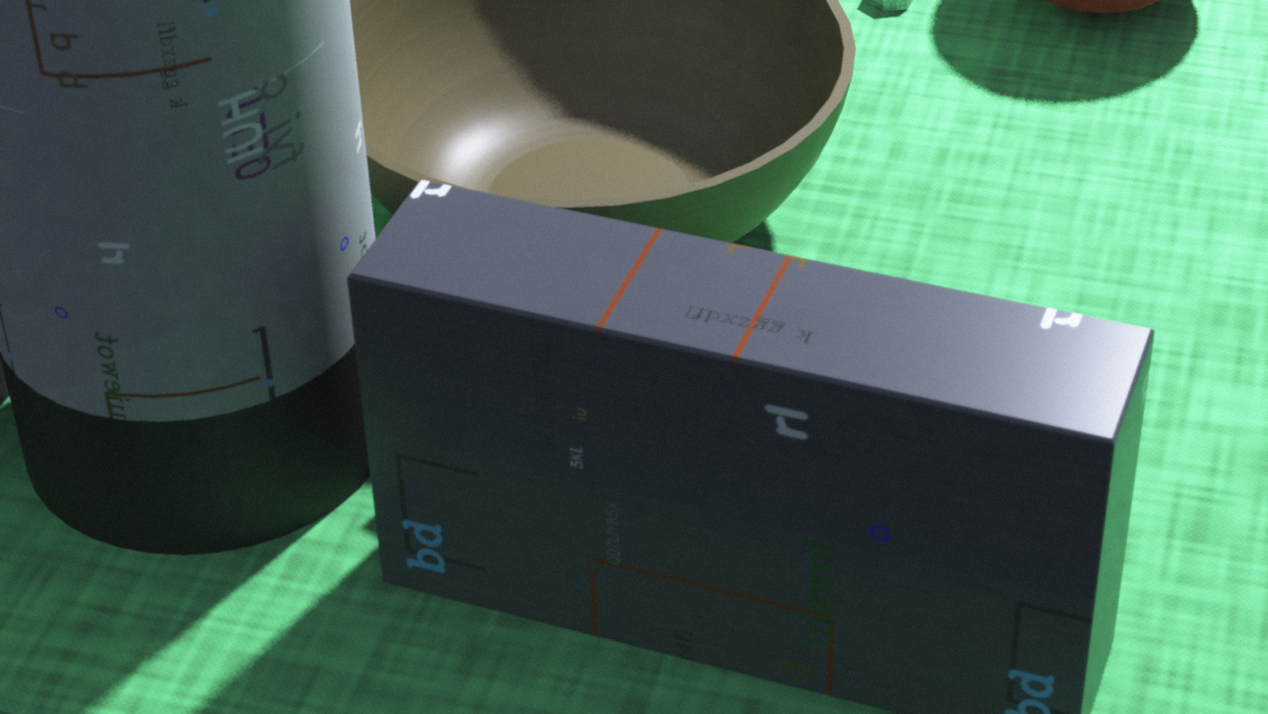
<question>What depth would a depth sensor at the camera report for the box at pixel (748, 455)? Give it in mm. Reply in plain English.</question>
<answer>509 mm from the camera.</answer>
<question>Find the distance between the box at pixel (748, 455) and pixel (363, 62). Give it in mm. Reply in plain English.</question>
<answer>Best guess: 214 mm.</answer>
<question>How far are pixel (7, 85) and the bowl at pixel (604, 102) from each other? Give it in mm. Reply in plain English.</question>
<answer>Best guess: 232 mm.</answer>
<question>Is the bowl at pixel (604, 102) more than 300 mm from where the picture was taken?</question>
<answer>Yep.</answer>
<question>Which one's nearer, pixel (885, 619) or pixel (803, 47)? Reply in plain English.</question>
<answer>Should be pixel (885, 619).</answer>
